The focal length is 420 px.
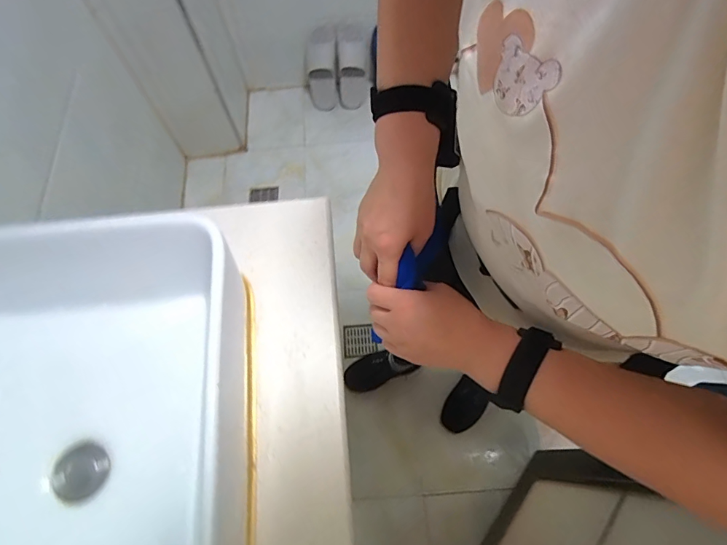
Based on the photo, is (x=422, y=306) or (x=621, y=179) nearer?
(x=621, y=179)

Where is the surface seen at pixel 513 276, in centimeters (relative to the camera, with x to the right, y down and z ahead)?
(12.4, 0.3, 35.0)

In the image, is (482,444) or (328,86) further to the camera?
(328,86)

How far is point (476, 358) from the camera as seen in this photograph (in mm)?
350

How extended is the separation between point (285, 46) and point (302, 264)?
4.480 feet

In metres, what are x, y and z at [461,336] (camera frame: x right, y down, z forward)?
(0.082, 0.053, 0.355)

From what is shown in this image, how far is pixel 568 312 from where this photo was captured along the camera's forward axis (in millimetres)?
243

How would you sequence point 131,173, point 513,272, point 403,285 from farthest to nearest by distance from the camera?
point 131,173 → point 403,285 → point 513,272

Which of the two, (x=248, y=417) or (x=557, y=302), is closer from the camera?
(x=557, y=302)

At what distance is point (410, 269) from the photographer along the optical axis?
404mm

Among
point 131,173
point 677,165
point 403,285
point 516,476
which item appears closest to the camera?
point 677,165

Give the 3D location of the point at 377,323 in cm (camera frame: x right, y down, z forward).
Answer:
(1.4, 4.8, 40.4)

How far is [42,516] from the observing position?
454 mm

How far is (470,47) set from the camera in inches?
8.89

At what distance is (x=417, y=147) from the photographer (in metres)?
0.37

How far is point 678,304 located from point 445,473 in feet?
3.77

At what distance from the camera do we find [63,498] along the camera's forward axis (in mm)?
446

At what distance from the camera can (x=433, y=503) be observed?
1149 mm

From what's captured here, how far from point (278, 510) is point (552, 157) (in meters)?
0.44

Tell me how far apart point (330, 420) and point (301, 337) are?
104 mm

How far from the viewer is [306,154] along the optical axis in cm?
164.5

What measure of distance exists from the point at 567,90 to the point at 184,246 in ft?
1.32

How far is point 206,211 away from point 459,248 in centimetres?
36.0
